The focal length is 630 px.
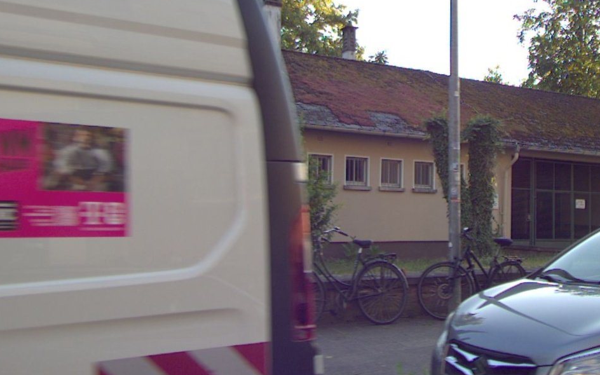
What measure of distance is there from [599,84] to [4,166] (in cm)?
3585

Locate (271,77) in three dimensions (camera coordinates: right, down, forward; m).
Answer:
(-0.10, -0.38, 2.28)

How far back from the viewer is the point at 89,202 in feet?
6.60

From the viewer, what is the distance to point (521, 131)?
62.4 feet

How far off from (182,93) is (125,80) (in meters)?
0.19

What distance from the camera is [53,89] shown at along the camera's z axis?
1985mm

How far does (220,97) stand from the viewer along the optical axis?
88.0 inches

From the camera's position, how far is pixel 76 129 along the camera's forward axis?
2030mm

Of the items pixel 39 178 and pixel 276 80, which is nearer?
pixel 39 178

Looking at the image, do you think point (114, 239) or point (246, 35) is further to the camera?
point (246, 35)

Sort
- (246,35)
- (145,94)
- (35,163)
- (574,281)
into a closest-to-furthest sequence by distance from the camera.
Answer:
(35,163)
(145,94)
(246,35)
(574,281)

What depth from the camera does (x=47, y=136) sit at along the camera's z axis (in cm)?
199

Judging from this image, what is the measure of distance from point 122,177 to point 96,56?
1.24ft

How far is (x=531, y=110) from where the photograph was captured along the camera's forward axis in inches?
857

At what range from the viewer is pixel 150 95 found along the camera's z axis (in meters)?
2.15

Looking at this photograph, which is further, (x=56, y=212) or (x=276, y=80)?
(x=276, y=80)

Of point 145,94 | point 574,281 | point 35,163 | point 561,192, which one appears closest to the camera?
point 35,163

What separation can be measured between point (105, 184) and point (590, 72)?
40773 millimetres

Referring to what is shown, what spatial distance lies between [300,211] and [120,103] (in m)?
0.70

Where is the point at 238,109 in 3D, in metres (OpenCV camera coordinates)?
(-0.21, -0.26, 2.25)

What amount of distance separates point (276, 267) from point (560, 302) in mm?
2022

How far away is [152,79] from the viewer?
2160mm

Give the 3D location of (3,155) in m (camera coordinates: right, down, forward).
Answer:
(-0.84, -0.09, 1.89)
